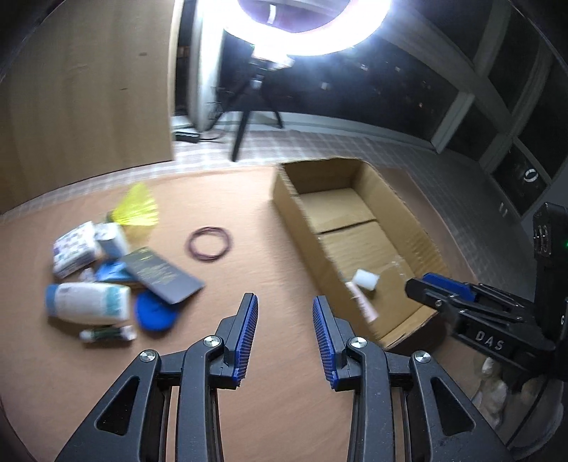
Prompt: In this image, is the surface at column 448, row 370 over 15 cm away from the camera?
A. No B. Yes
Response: B.

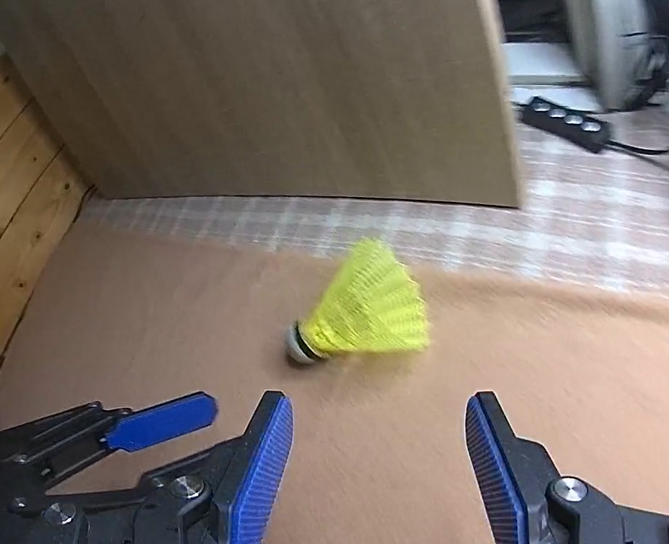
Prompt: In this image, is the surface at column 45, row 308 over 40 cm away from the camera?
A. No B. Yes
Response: B.

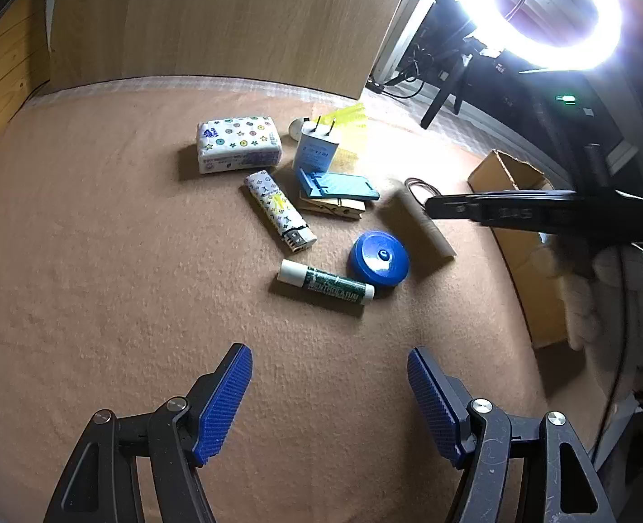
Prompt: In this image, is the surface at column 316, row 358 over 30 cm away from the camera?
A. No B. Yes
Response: A.

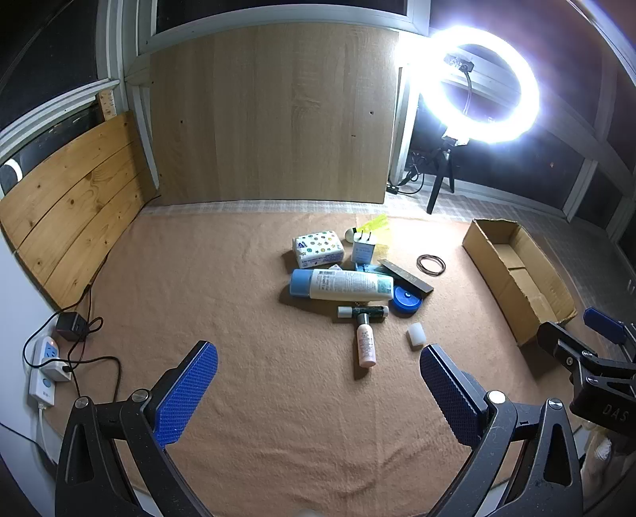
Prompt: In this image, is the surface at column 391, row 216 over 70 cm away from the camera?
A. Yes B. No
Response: B.

